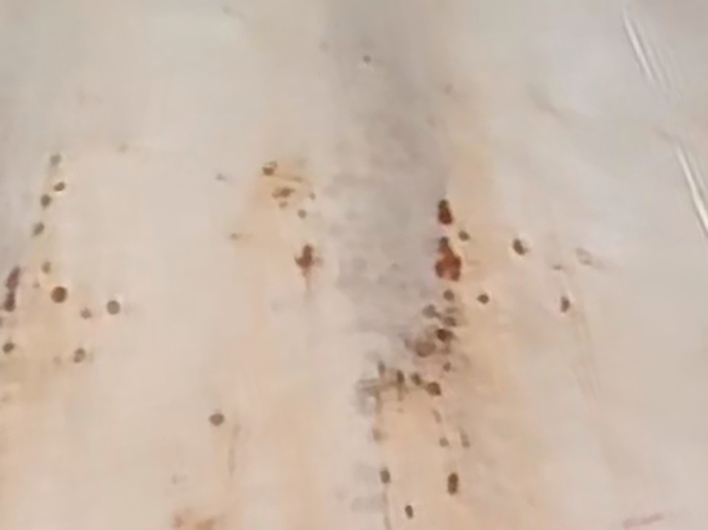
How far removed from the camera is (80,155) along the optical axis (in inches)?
17.96

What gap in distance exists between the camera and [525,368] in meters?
0.39

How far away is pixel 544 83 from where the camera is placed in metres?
0.47

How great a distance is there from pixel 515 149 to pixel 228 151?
0.13 meters

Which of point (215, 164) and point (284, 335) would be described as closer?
point (284, 335)

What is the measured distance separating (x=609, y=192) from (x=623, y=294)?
0.172ft

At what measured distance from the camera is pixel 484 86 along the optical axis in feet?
1.55

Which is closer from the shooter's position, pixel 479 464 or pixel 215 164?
pixel 479 464

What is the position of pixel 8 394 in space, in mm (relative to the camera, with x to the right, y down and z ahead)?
(-131, 49, 383)

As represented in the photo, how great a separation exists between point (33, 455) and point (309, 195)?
0.16 meters

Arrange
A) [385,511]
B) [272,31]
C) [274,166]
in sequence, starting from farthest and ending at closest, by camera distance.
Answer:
1. [272,31]
2. [274,166]
3. [385,511]

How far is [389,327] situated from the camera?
1.308 feet

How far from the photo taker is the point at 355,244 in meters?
0.42

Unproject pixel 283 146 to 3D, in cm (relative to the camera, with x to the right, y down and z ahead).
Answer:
(-3.2, -5.3, 45.6)

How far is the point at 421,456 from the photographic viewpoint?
365mm

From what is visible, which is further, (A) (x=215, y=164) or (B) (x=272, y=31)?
(B) (x=272, y=31)

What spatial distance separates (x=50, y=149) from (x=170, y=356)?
0.422 feet

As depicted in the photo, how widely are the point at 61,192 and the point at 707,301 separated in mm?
271

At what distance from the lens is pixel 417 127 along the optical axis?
0.46 m

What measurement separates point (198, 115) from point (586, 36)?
18.9 cm

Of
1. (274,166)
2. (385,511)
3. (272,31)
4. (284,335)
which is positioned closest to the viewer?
(385,511)

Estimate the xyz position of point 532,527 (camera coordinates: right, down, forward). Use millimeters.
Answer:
(59, 88, 348)

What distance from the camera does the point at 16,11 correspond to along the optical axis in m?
0.52
